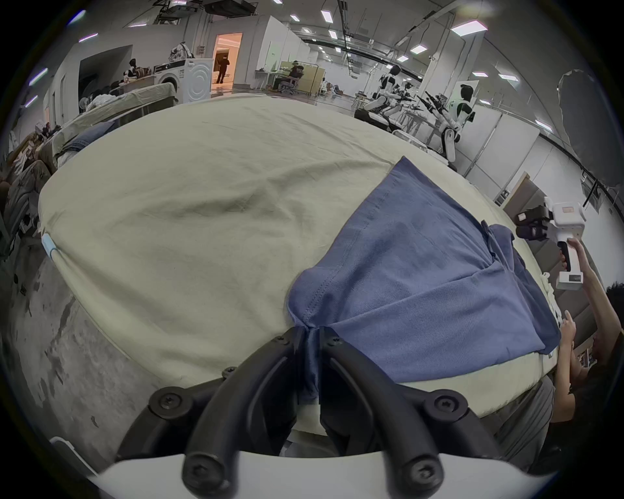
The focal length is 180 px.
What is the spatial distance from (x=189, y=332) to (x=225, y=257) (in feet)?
0.194

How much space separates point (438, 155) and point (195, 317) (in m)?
2.943

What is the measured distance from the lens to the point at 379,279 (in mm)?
161

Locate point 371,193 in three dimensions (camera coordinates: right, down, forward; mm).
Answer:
(82, -79, 241)

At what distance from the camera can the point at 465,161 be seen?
2514 millimetres

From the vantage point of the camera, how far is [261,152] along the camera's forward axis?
0.241 meters

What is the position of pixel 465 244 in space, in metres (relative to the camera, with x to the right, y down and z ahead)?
(0.261, -0.011, 0.243)

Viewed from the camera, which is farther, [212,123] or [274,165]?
[212,123]

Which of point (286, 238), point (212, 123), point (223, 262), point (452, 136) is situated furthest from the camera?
point (452, 136)

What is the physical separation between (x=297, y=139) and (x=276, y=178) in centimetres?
17.1

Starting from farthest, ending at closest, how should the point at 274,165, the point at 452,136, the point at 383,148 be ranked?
the point at 452,136 > the point at 383,148 > the point at 274,165

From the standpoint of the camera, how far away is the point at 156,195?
0.460 feet

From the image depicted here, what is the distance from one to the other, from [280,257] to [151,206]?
13.9 centimetres

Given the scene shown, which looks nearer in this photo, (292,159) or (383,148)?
(292,159)

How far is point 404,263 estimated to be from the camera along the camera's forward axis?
18.3 cm

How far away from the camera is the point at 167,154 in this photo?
19.5 cm

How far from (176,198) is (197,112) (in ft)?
1.529

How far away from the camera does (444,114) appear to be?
146.7 centimetres

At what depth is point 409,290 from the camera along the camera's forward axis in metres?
0.156

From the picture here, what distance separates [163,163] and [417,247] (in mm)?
352

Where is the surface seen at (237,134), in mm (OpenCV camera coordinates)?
(-136, -210, 275)

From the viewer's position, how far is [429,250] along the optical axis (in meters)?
0.210

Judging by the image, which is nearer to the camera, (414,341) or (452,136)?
(414,341)
